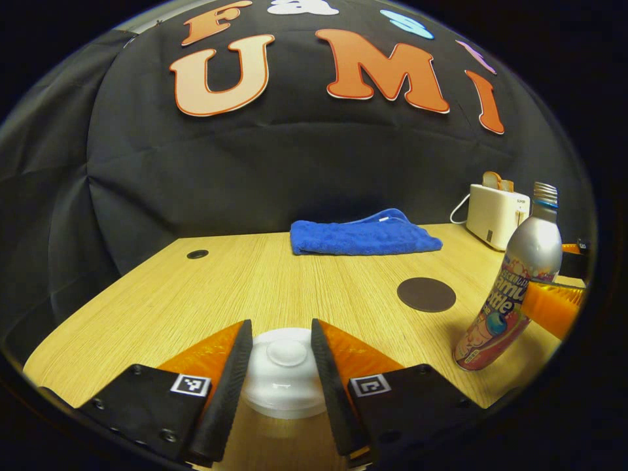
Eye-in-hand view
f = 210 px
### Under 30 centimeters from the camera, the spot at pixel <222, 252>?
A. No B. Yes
A.

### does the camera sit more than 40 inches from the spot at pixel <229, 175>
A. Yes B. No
B.

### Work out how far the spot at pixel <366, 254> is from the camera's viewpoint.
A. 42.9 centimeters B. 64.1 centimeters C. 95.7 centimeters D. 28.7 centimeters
A.

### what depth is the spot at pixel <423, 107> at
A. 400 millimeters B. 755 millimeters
A.

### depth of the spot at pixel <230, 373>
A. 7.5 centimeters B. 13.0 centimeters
A.

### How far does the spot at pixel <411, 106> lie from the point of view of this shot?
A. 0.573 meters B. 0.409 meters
B.

